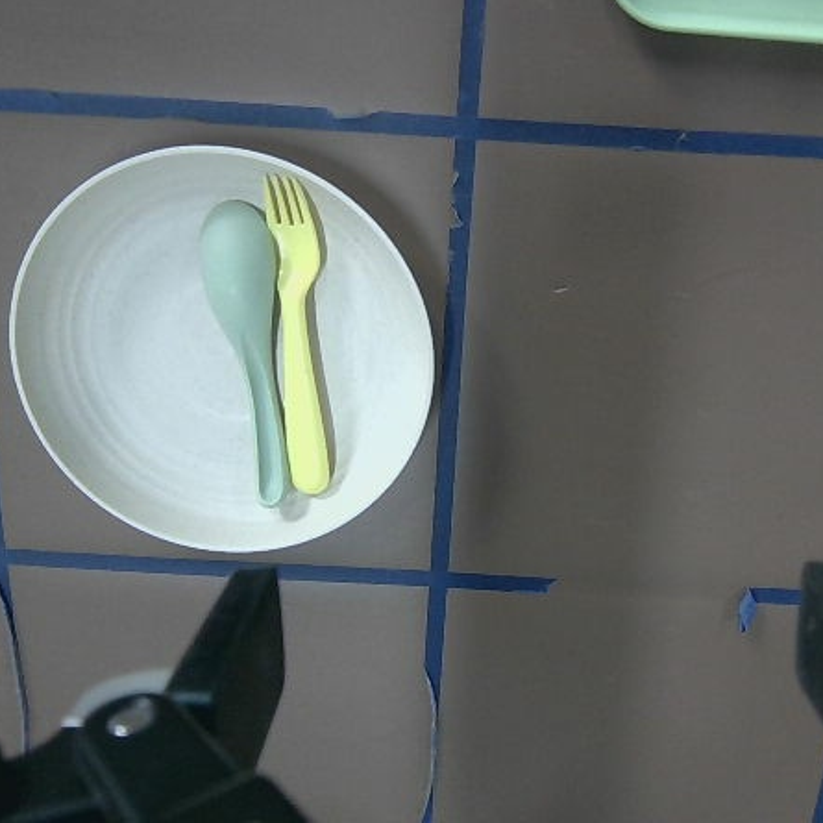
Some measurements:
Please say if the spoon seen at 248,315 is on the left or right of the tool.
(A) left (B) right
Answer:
A
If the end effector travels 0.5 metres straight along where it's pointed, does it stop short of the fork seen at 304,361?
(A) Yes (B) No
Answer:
B
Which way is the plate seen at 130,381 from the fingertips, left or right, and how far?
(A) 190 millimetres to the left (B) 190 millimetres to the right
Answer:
A
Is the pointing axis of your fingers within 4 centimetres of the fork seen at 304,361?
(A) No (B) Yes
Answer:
A
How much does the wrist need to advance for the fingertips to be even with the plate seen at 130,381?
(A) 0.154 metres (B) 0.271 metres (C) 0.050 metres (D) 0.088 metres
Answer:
B
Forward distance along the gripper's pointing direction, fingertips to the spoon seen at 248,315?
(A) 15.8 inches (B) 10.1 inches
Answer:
B
